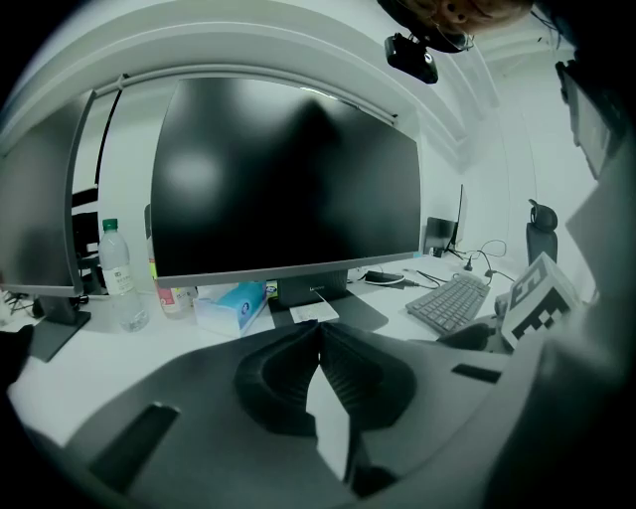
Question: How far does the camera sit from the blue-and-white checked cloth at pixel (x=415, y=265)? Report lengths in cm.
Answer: not in frame

Question: Point to the tissue box, then give the depth in cm.
Answer: (x=234, y=304), 21.5 cm

Question: How far off is the spot at (x=449, y=279) from whoever took this picture? Report lengths in cm.
Answer: around 47.8 cm

Question: Estimate the distance from the camera to the spot at (x=186, y=208). Report lengths in cm.
Answer: around 14.4 cm

